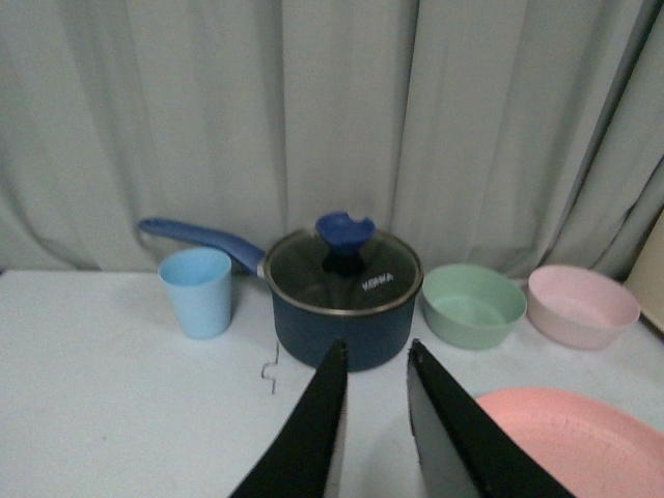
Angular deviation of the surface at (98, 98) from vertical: 5°
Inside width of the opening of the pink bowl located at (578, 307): 0.11m
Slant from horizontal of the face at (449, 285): 71°
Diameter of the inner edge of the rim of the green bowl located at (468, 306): 0.11m
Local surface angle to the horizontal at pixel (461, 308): 12°
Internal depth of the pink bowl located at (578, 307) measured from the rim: 0.04m
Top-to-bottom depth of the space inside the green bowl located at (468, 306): 0.04m
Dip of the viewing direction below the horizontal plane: 31°
